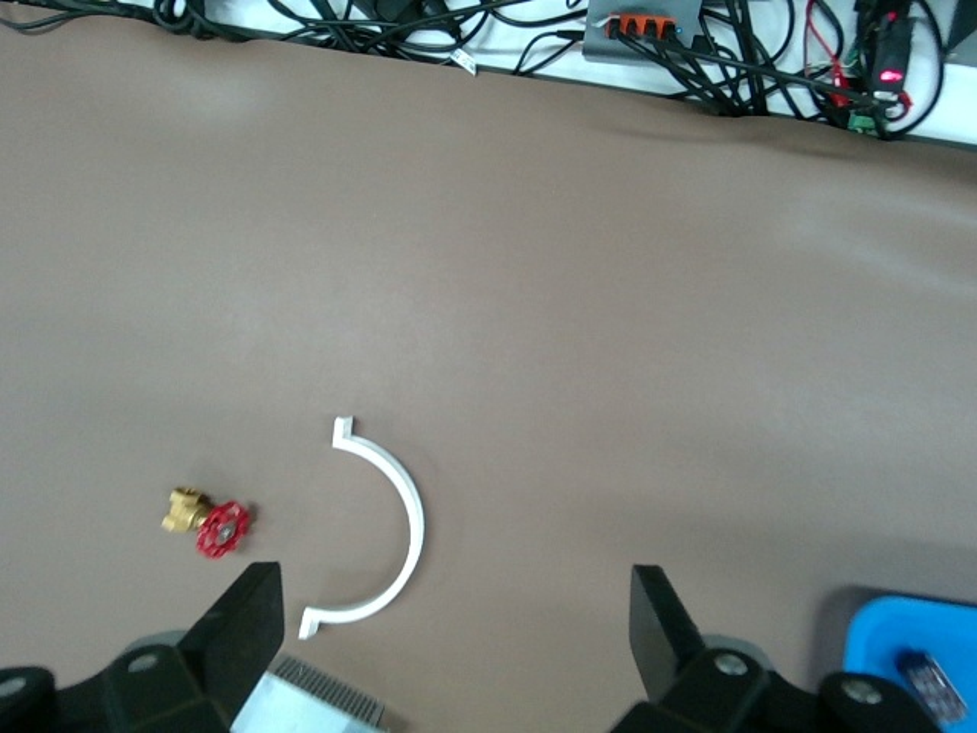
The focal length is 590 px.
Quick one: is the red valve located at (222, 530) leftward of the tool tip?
Yes.
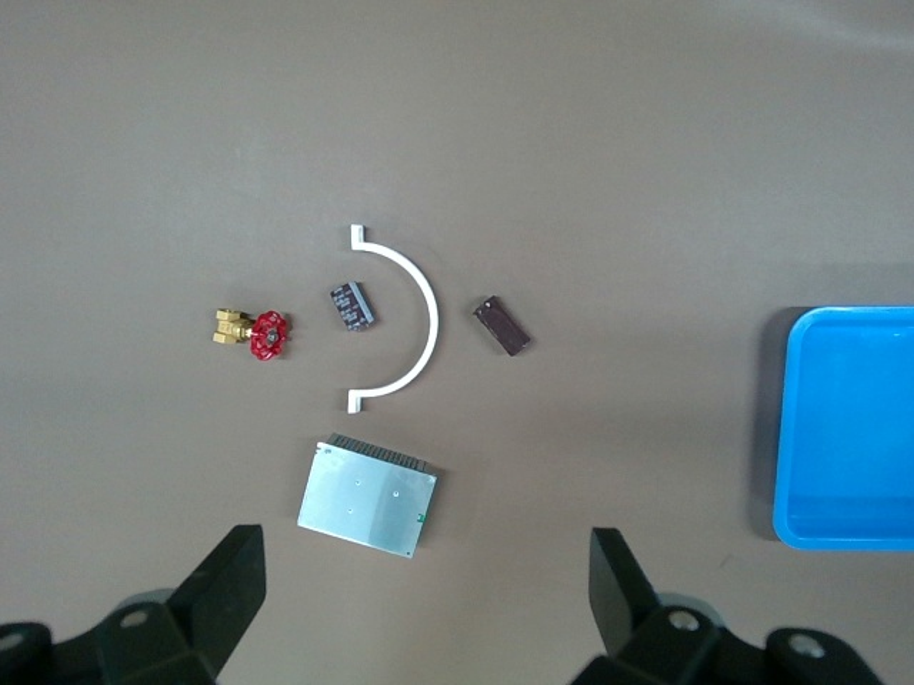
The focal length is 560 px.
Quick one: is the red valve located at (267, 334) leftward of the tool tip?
Yes.
